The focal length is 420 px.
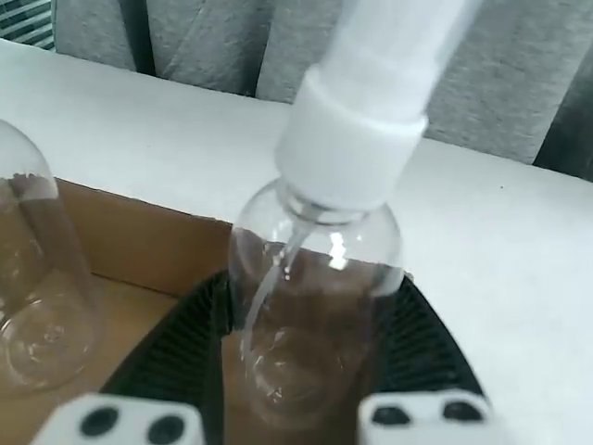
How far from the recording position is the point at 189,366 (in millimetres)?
90

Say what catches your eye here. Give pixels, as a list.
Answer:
- clear bottle (320, 245)

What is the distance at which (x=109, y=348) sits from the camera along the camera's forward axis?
187 millimetres

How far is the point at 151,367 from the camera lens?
0.088 m

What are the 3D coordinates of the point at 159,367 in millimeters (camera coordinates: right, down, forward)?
(-30, 30, 88)

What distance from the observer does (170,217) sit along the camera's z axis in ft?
0.580

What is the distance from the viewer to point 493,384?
192 millimetres

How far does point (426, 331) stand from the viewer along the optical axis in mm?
99

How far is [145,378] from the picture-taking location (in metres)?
0.085

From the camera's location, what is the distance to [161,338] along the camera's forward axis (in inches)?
3.82

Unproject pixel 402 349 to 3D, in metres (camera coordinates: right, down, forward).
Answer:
(0.022, 0.028, 0.092)
